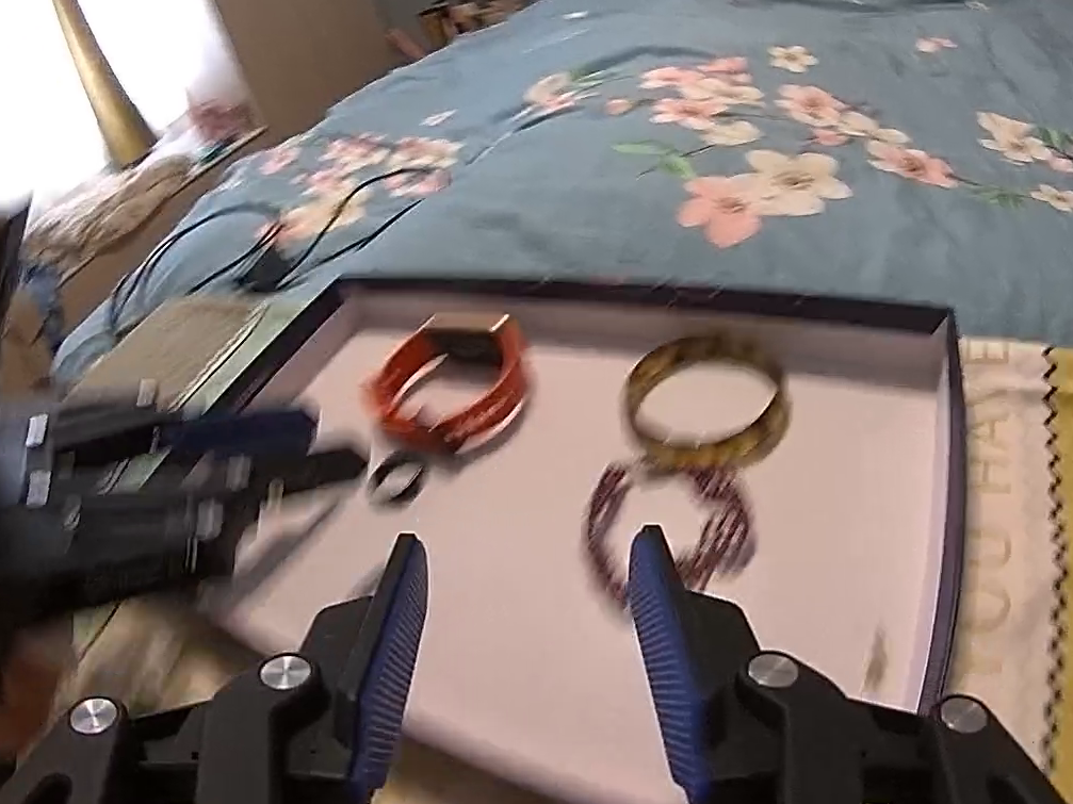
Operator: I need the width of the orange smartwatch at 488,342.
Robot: 6.9 centimeters.
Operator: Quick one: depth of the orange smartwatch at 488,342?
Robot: 28.1 centimeters.
